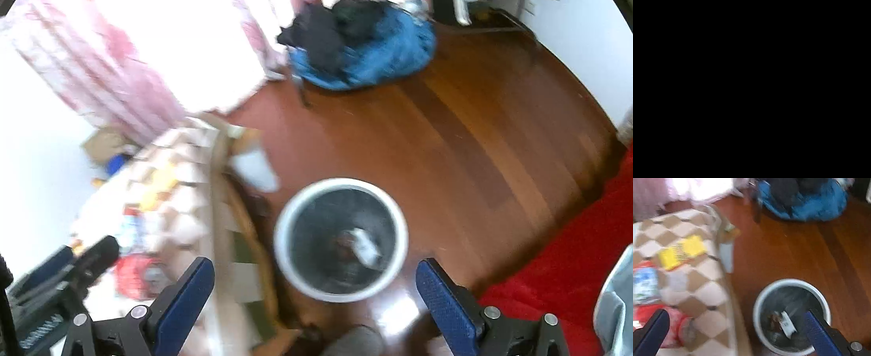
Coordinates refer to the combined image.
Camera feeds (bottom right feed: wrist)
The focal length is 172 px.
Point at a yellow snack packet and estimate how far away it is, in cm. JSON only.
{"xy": [683, 252], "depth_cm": 38.4}
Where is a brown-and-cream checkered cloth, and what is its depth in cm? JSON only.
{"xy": [704, 353], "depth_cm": 28.1}
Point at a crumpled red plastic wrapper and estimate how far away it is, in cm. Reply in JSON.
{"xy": [678, 328], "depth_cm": 26.4}
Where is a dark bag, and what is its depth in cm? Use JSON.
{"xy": [794, 300], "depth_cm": 62.0}
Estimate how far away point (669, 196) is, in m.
1.081
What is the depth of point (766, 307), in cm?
63.5
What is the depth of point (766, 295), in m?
0.520
